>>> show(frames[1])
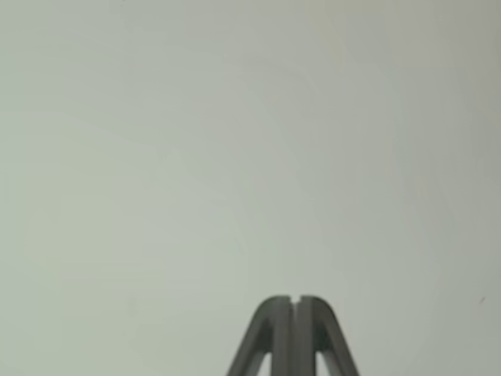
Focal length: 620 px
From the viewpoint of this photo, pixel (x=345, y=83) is 24.6 inches away.
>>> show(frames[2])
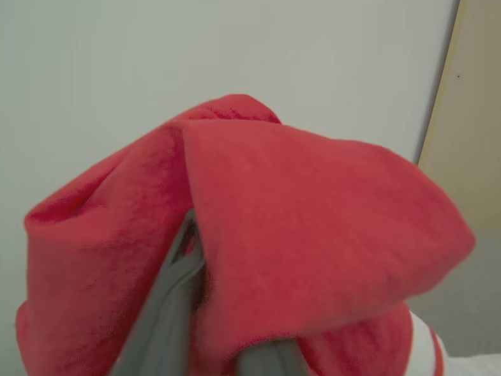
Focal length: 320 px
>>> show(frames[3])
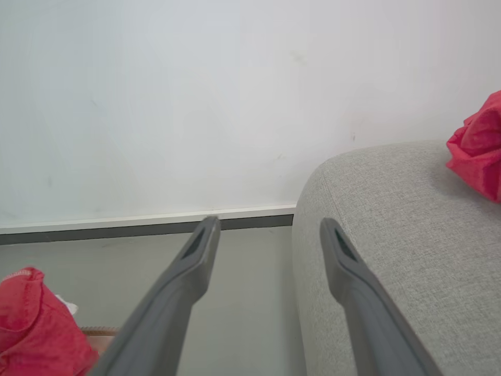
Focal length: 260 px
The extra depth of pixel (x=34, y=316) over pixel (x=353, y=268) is 7.4 inches.
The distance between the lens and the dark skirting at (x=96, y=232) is 29.8 inches.
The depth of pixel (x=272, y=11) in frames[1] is 23.9 inches.
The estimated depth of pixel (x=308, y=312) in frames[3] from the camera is 10.4 inches.
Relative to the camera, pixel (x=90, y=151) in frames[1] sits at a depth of 25.6 inches.
